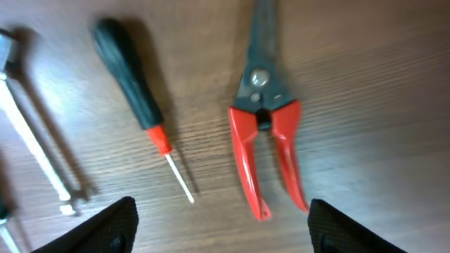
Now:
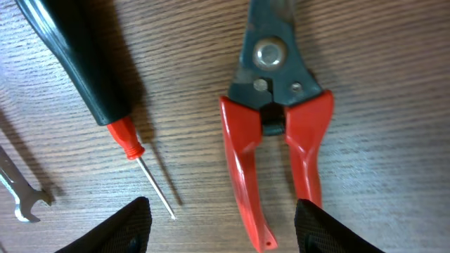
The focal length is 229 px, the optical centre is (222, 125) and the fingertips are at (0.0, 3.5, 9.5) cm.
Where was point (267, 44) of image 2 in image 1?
[258, 72]
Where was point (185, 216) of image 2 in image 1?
[200, 201]
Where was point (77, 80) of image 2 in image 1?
[130, 96]
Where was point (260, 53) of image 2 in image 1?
[254, 77]
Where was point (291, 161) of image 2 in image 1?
[276, 149]
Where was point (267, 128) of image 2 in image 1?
[261, 125]
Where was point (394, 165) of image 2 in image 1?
[343, 147]
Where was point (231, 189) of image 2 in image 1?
[236, 174]
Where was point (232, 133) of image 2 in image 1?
[237, 128]
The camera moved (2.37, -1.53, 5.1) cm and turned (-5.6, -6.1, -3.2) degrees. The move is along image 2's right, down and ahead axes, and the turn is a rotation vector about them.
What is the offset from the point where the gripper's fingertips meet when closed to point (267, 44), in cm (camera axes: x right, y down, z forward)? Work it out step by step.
In image 1: (258, 72)
Lens distortion: small
With the camera's turn undone = (258, 72) rotated by (5.6, 6.1, 3.2) degrees = (289, 49)
Disparity in x = 289 - 267 = 22 px
Pixels from centre = 289 - 222 = 67 px
Depth = (focal length * move right - pixels from centre * move ahead) / disparity = (229 * 2.37 - 67 * 5.1) / 22 = (542.73 - 341.7) / 22 = 201.03 / 22 = 9.1 cm
Right of the camera = (x - centre x) * depth / focal length = (267 - 222) * 9.1 / 229 = 1.8 cm
Down from the camera = (y - centre y) * depth / focal length = (44 - 125) * 9.1 / 229 = -3.2 cm
From the fingertips = (right, down, depth) - fingertips = (1.8, -3.2, 9.1) - (0.0, 3.5, 9.5) = (1.8, -6.7, -0.4) cm
Between the fingers? no
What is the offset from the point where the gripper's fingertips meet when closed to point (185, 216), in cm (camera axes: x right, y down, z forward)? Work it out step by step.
In image 1: (200, 201)
Lens distortion: small
With the camera's turn undone = (200, 201) rotated by (5.6, 6.1, 3.2) degrees = (221, 176)
Disparity in y = 176 - 216 = -40 px
Pixels from centre = 176 - 125 = 51 px
Depth = (focal length * move down - pixels from centre * move ahead) / disparity = (229 * (-1.53) - 51 * 5.1) / (-40) = (-350.37 - 260.1) / (-40) = -610.47 / (-40) = 15.3 cm
Right of the camera = (x - centre x) * depth / focal length = (185 - 222) * 15.3 / 229 = -2.5 cm
Down from the camera = (y - centre y) * depth / focal length = (216 - 125) * 15.3 / 229 = 6.1 cm
From the fingertips = (right, down, depth) - fingertips = (-2.5, 6.1, 15.3) - (0.0, 3.5, 9.5) = (-2.5, 2.6, 5.8) cm
Between the fingers? no
